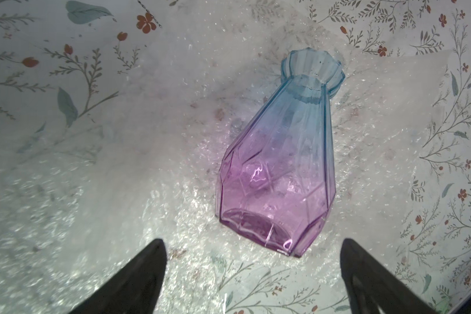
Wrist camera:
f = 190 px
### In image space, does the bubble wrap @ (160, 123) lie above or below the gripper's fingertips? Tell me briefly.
In the image, the bubble wrap @ (160, 123) is above the gripper's fingertips.

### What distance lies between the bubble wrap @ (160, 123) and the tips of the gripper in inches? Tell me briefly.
Estimated at 5.3 inches.

